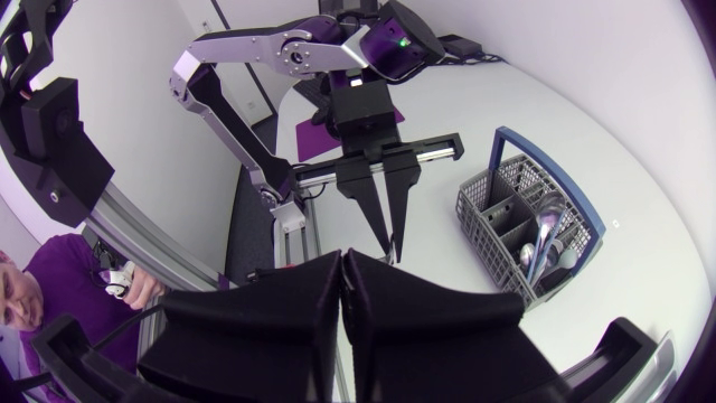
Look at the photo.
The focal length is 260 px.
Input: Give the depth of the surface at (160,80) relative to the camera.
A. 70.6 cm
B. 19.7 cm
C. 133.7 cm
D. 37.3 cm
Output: C
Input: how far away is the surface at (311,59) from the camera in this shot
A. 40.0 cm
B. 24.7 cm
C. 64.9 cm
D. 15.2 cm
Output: B
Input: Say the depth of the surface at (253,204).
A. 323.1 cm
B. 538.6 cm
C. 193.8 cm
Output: C
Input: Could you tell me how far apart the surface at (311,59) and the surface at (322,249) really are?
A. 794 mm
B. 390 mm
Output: B
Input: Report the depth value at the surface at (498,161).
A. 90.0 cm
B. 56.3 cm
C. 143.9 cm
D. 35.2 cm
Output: D
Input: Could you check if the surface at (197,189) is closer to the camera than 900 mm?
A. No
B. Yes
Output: A
